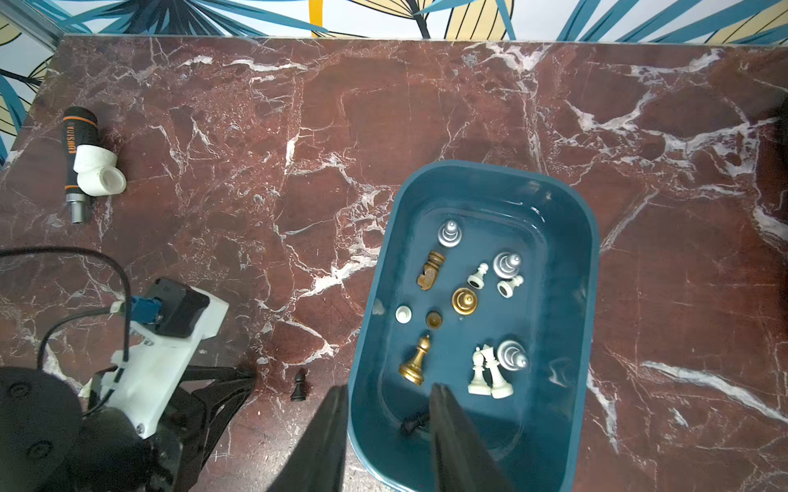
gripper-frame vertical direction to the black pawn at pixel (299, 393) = down
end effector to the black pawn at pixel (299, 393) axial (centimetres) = 12.2
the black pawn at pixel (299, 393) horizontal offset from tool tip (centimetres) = left 8.9
